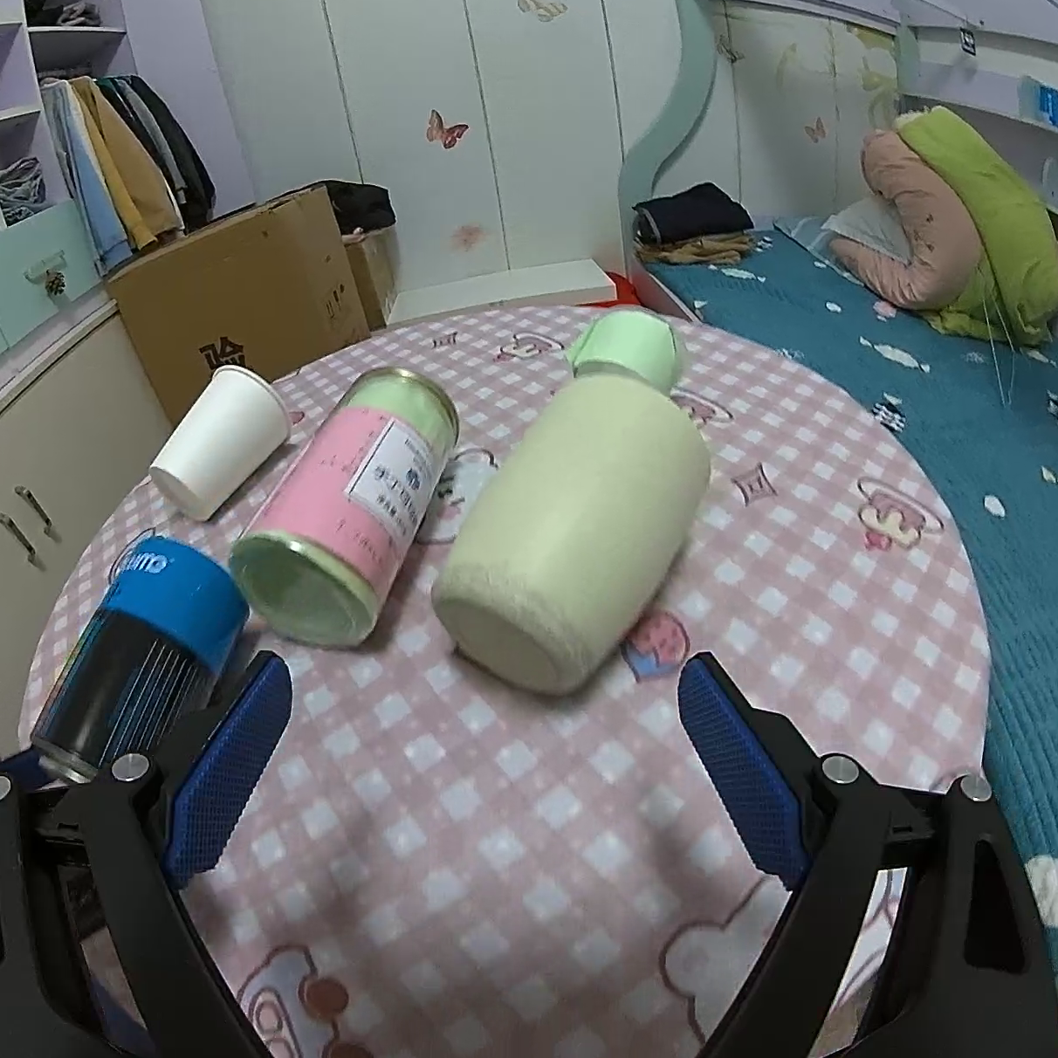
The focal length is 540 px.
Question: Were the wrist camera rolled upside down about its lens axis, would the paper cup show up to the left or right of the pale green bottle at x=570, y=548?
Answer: right

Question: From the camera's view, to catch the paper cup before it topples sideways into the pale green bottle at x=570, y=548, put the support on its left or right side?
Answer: right

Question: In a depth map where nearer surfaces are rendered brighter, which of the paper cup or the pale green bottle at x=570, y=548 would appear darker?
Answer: the paper cup

